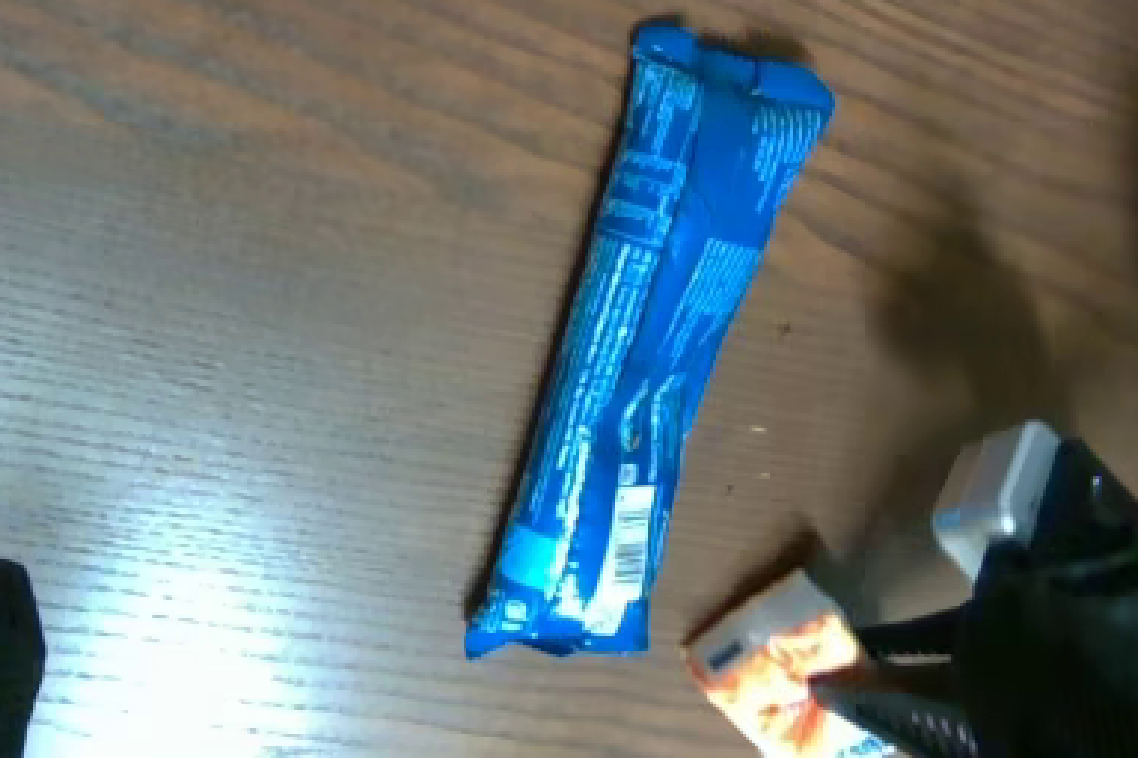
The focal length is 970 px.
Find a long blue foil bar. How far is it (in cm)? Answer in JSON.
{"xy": [726, 117], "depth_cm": 26.9}
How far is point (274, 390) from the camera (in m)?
0.279
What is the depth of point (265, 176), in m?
0.265
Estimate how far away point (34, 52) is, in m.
0.243
